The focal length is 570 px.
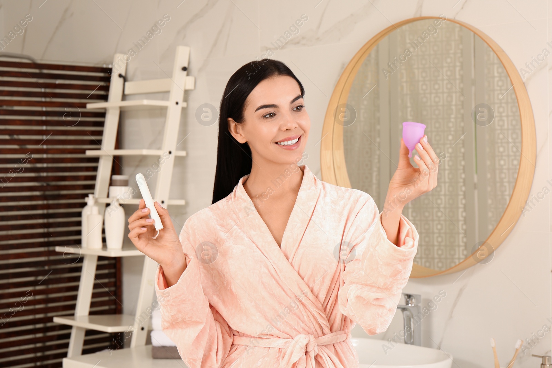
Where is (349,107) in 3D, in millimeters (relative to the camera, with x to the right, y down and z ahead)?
(231, -243, 1784)

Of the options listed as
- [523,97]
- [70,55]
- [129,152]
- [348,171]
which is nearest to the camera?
[523,97]

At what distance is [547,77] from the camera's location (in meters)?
1.42

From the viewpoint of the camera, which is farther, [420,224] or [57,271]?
[57,271]

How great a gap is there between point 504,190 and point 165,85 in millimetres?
1320

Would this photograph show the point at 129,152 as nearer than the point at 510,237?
No

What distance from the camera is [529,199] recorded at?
4.78ft

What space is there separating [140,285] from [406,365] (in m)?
1.26

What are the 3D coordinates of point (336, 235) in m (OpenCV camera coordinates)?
(0.12, 0.10, 1.14)

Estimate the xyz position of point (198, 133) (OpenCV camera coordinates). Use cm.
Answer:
(-30, -19, 218)

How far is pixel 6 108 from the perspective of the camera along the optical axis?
2.21 metres

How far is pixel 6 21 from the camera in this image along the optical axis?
2.77 m

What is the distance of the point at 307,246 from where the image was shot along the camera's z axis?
1154mm

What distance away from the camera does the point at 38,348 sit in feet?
7.45

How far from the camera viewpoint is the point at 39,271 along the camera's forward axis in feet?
7.48

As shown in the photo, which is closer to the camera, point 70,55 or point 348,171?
point 348,171

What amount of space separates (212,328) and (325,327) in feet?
0.75

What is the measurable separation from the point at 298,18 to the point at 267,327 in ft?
3.70

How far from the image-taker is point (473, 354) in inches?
61.1

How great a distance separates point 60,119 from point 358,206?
5.25 feet

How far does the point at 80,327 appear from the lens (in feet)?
7.47

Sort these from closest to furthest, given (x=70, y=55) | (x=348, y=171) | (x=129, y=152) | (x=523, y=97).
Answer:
1. (x=523, y=97)
2. (x=348, y=171)
3. (x=129, y=152)
4. (x=70, y=55)

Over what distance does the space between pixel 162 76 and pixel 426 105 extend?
1.13 m
